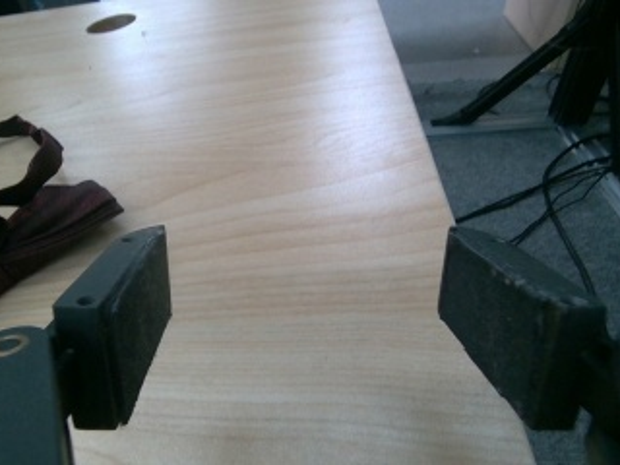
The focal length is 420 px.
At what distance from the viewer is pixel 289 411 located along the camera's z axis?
0.399 feet

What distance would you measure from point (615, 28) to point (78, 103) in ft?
4.026

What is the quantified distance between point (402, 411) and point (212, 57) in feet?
0.908

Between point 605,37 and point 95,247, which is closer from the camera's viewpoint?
point 95,247

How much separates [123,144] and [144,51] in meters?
0.141

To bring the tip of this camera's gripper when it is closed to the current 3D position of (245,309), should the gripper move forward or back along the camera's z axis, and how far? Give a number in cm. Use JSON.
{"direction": "forward", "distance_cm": 3.5}

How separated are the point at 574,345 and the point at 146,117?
0.807 ft

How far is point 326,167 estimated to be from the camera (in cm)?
19.9

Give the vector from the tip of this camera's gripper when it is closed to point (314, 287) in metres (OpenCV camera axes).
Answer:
(0.003, 0.011, 0.039)

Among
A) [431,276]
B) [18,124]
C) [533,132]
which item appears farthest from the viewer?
[533,132]

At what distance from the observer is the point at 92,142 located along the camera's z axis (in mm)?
236

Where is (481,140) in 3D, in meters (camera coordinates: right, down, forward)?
(0.516, -0.280, 1.326)

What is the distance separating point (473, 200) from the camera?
115.2 centimetres

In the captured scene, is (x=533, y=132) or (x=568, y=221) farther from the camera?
(x=533, y=132)

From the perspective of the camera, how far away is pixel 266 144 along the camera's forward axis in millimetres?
218

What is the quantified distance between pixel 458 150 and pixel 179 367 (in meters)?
1.299

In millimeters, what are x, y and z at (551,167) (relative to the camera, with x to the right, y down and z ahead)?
(649, -176, 1198)

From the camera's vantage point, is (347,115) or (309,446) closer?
(309,446)

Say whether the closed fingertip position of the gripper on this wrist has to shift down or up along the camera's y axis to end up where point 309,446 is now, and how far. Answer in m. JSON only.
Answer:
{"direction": "down", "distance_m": 0.050}

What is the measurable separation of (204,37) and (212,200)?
21.0 centimetres

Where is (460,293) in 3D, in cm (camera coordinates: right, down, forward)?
(3.3, 1.3, 9.6)

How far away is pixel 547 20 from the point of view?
1.513 meters

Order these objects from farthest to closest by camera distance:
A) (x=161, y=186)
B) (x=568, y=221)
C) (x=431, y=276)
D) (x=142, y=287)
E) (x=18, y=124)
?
(x=568, y=221) > (x=18, y=124) > (x=161, y=186) > (x=431, y=276) > (x=142, y=287)

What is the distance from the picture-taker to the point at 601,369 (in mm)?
70

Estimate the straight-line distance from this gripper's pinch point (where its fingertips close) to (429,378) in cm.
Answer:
5.1

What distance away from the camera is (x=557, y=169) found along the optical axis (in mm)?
1205

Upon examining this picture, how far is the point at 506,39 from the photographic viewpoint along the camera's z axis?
171.5cm
